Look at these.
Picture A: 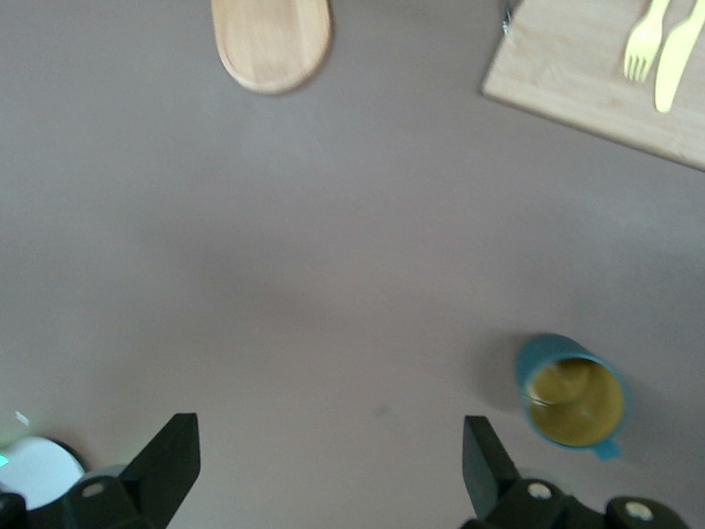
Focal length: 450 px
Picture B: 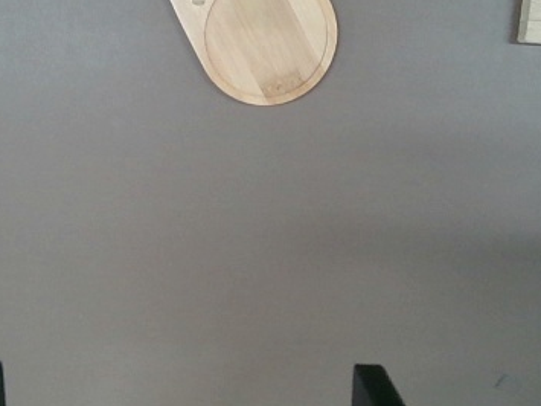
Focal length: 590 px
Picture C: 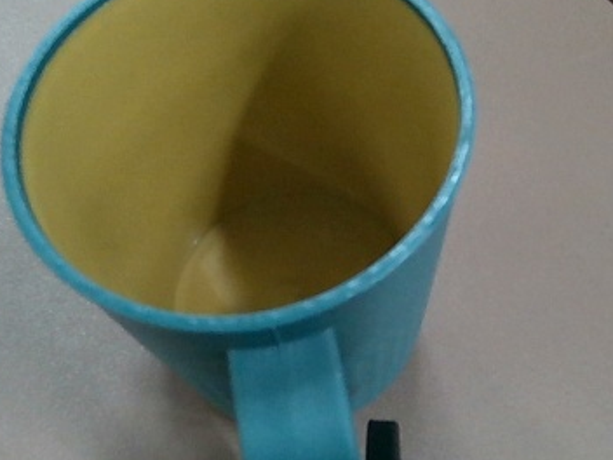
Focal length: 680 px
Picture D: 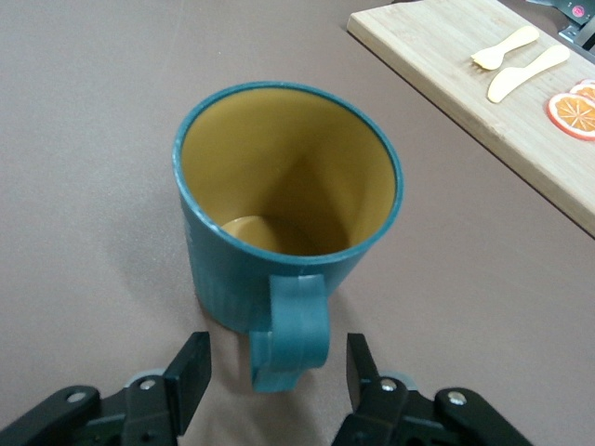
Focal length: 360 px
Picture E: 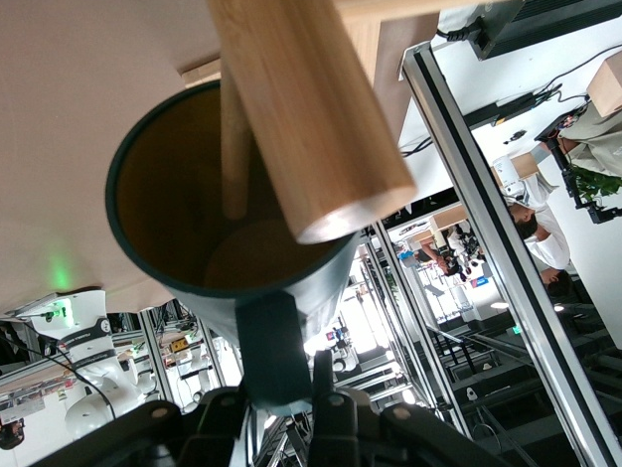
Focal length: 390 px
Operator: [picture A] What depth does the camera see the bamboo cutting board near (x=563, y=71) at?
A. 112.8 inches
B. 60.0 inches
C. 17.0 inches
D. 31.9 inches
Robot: C
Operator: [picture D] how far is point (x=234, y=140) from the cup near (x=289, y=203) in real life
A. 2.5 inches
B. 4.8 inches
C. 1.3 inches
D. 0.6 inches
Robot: A
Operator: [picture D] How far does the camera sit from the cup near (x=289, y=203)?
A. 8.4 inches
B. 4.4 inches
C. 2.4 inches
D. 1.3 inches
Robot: A
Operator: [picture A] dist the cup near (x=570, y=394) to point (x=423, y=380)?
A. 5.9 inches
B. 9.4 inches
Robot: A
